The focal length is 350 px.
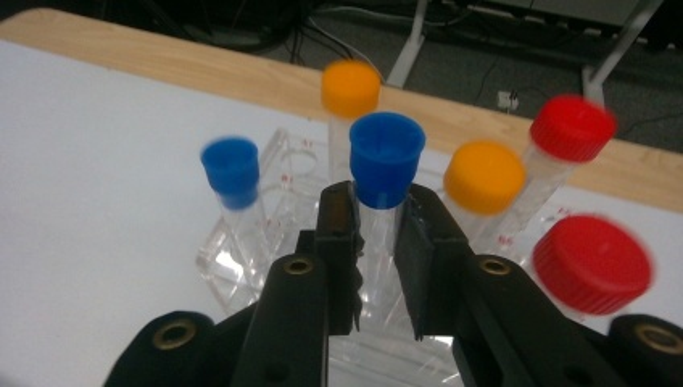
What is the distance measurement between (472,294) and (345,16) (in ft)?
6.23

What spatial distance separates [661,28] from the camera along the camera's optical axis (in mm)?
1608

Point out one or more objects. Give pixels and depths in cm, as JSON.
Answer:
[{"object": "gripped blue-capped tube", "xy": [385, 173], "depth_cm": 6.5}]

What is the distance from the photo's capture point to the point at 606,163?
0.31 m

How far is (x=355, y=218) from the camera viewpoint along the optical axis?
8.1 centimetres

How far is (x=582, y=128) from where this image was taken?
4.05 inches

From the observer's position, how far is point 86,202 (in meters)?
0.23

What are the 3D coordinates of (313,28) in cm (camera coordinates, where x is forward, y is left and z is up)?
(165.6, 13.0, 78.1)

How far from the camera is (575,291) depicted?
0.08 meters

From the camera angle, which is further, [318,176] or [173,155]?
[173,155]

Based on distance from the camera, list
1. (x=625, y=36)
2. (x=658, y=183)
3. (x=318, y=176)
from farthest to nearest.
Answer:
(x=625, y=36) > (x=658, y=183) > (x=318, y=176)

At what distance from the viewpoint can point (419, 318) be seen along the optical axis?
0.264 feet

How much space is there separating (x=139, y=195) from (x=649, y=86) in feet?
6.46

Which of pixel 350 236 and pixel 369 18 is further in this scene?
pixel 369 18

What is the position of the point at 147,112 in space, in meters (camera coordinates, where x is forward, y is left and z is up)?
(0.289, 0.160, 0.067)

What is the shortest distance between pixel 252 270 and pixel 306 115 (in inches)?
8.55

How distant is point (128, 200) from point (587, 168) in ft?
1.19

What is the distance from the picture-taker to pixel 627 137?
1271 mm
